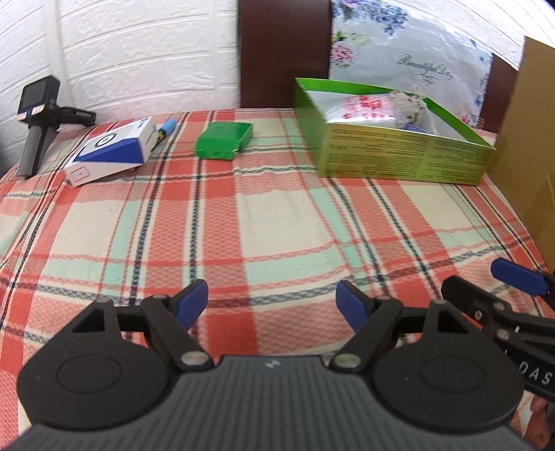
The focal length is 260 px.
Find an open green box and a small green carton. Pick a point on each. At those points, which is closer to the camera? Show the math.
Open green box: at (402, 163), depth ≈ 27.5 cm
Small green carton: at (224, 141), depth ≈ 30.4 cm
Comparison: 27.5 < 30.4
Closer: open green box
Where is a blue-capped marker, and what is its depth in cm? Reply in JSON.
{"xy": [165, 130], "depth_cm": 34.7}
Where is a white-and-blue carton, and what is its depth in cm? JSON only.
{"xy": [111, 153], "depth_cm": 24.5}
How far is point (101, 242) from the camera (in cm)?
20.6
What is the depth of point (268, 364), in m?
0.06
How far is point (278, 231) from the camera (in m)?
0.23
